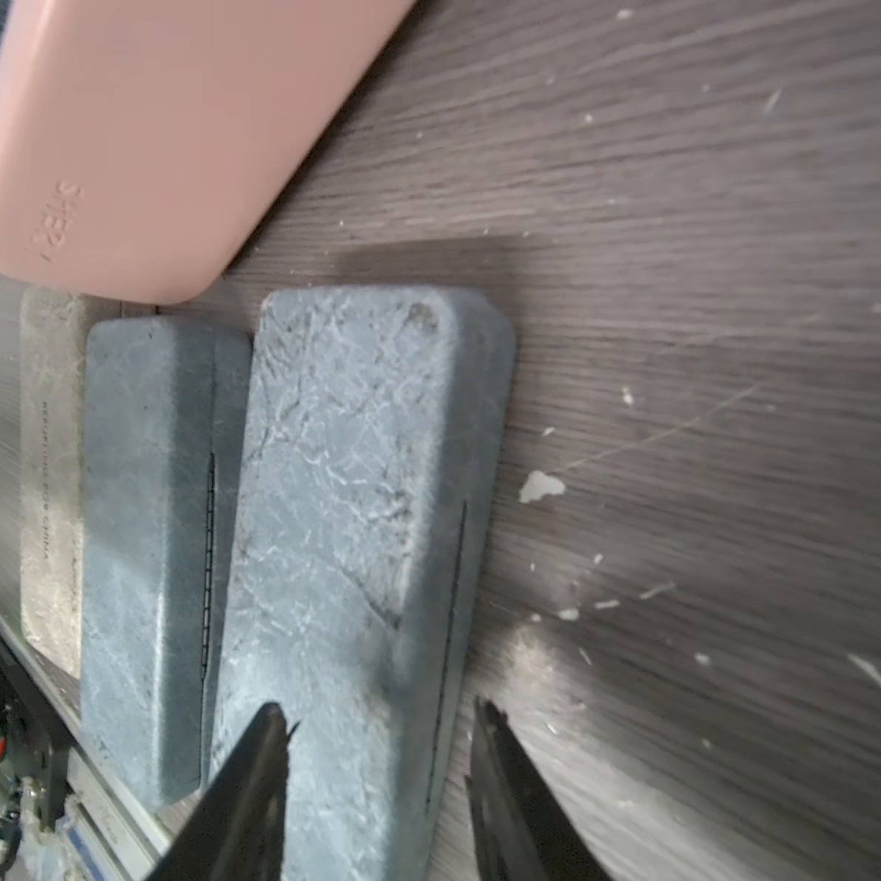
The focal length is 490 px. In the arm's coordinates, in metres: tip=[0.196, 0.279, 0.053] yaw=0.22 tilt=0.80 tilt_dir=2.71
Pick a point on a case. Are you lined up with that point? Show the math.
Case: pixel (357, 534)
Spot straight below the gripper: (496, 652)
Error right in the picture ≈ -0.017 m
Error up in the picture ≈ 0.031 m
Picture right, in the arm's axes = (cos(yaw), sin(yaw)) = (cos(0.22), sin(0.22)) = (0.976, 0.218)
Picture up, in the arm's axes = (-sin(yaw), cos(yaw)) = (-0.218, 0.976)
Move = error right · picture right + error up · picture up = -0.017 · (0.976, 0.218) + 0.031 · (-0.218, 0.976) = (-0.023, 0.027) m
Goal = tip + move = (0.196, 0.279) + (-0.023, 0.027) = (0.173, 0.306) m
Length of the move = √((-0.023)² + 0.027²) = 0.035 m
Lined up (within 0.02 m)? 0.035 ≥ 0.02, so no
